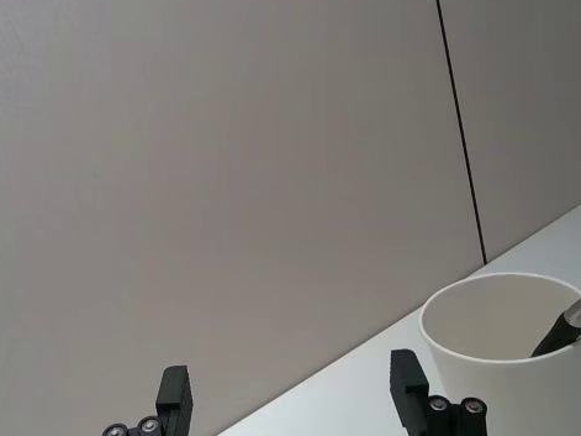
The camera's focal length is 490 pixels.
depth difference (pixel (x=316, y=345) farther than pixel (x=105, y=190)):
113 mm
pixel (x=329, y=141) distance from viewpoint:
424 mm
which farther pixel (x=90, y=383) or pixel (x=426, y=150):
pixel (x=426, y=150)
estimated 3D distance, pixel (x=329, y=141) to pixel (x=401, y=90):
92 mm
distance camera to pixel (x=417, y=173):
479 mm
